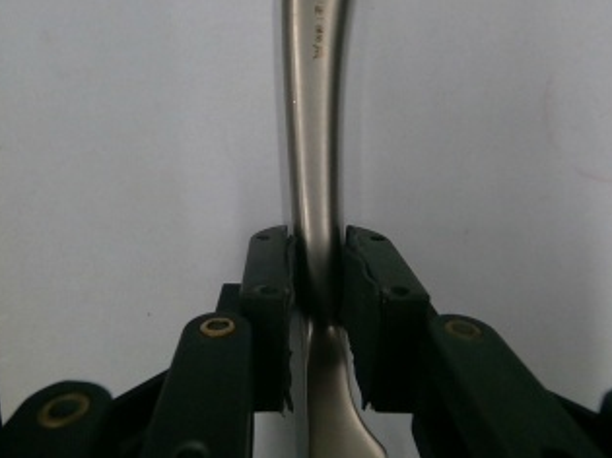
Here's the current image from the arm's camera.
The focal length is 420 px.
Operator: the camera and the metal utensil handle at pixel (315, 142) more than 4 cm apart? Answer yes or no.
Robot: Yes.
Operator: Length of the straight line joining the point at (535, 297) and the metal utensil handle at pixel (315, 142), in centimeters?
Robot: About 7.4 cm.
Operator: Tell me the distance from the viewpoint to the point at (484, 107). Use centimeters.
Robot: About 11.3 cm.
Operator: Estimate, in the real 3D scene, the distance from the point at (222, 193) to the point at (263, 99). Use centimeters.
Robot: About 2.5 cm.
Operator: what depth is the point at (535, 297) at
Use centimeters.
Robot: About 11.6 cm.
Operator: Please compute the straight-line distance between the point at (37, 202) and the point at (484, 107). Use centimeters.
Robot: About 11.6 cm.
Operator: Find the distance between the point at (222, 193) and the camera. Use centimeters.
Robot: About 10.5 cm.
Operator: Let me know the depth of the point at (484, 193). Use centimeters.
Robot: About 11.4 cm.
